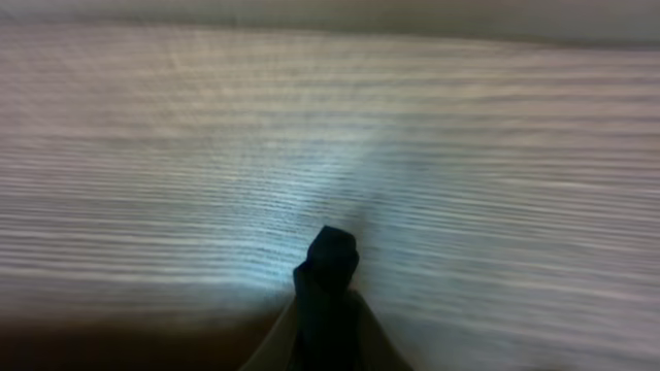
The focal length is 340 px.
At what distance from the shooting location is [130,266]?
18.9cm

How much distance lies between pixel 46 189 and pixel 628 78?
0.35 m

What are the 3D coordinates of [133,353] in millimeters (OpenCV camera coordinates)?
(-106, 93, 182)

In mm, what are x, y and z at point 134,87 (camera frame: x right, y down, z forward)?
(-119, -60, 206)

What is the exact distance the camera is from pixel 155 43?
0.687 ft

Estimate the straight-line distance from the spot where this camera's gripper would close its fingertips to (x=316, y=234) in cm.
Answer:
9.3

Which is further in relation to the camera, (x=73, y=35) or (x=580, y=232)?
(x=73, y=35)

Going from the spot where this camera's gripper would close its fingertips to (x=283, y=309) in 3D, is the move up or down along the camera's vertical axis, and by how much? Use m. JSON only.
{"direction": "down", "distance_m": 0.034}

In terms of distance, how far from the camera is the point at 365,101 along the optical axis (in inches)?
7.79

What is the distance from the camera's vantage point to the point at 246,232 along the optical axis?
0.19m

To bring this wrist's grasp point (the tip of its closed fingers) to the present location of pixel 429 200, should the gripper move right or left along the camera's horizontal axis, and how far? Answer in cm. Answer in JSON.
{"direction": "right", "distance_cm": 5.8}

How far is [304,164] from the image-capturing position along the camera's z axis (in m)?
0.19

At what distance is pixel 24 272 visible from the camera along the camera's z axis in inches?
7.54

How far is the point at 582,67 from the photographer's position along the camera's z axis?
0.640 ft

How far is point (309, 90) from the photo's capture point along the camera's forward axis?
7.88 inches

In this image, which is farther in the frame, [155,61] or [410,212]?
[155,61]

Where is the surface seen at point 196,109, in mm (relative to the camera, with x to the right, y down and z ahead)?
(-79, -45, 202)

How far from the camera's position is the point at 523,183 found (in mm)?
187

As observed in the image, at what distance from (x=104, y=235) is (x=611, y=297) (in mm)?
282

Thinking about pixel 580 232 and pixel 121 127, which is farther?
pixel 121 127

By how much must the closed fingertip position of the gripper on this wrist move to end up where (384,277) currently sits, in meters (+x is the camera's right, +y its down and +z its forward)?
(0.031, 0.016, 0.088)

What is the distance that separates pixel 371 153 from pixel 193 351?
0.485 feet

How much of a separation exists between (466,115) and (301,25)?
11.4cm

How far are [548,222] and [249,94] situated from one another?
7.32 inches

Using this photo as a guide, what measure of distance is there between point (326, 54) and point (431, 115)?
73mm
